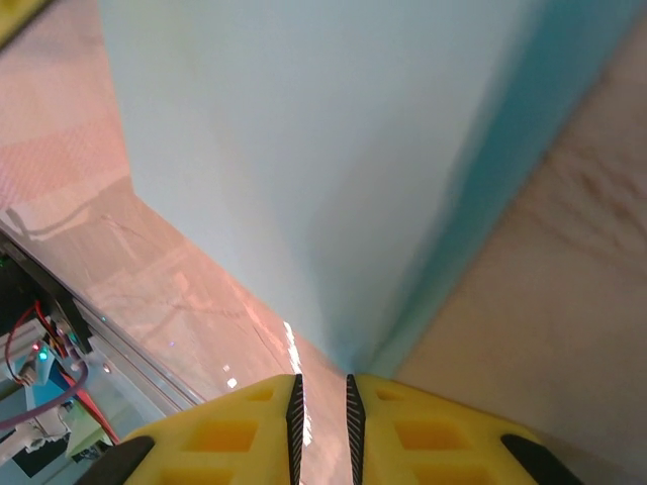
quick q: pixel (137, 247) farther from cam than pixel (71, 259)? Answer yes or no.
No
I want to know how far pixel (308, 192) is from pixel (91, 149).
About 9.5 cm, straight-line.
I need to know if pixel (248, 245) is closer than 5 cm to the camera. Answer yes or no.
No
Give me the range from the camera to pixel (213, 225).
Depth: 10.1 cm.
